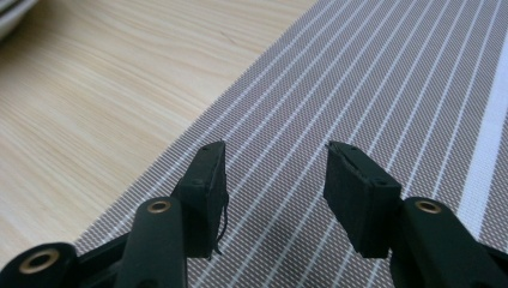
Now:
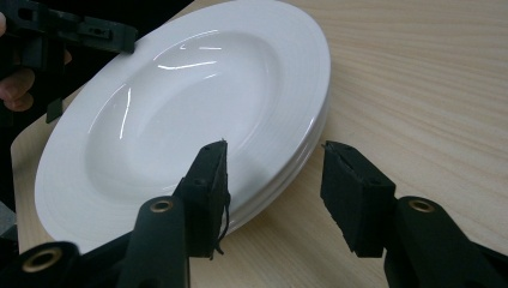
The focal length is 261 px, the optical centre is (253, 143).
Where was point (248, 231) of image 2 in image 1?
out of view
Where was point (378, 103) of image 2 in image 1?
[109, 12]
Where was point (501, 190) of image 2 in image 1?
[155, 50]
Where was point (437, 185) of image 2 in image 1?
[124, 52]
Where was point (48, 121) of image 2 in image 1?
out of view
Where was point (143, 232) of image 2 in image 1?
on the gripper
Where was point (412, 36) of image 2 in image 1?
out of view
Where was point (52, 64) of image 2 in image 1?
out of view
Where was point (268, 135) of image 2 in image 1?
out of view
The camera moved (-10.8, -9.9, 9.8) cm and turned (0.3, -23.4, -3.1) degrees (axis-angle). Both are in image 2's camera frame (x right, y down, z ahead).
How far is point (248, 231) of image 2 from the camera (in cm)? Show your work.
Same point in image 1: out of view, so can't triangulate
Depth by eye ≈ 15.9 cm
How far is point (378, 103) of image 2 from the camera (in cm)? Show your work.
Same point in image 1: (109, 12)
Lens distortion: small
With the camera's turn undone = (109, 12) rotated by (-0.3, 23.4, 3.1) degrees = (234, 25)
Parallax in x = 234 - 378 = -144 px
Pixels from centre = 234 - 253 = -19 px
Depth = (focal length * move right - pixels from centre * move ahead) / parallax = (261 * (-10.8) - (-19) * 9.8) / (-144) = (-2818.8 - (-186.2)) / (-144) = -2632.6 / (-144) = 18.3 cm
